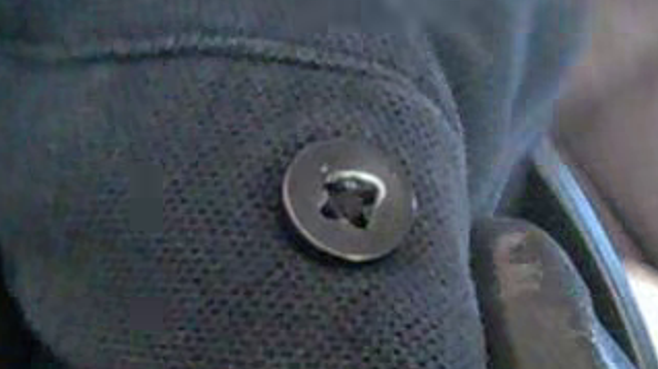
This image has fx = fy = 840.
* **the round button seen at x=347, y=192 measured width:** 1.1 cm
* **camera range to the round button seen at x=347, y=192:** 6.7 cm
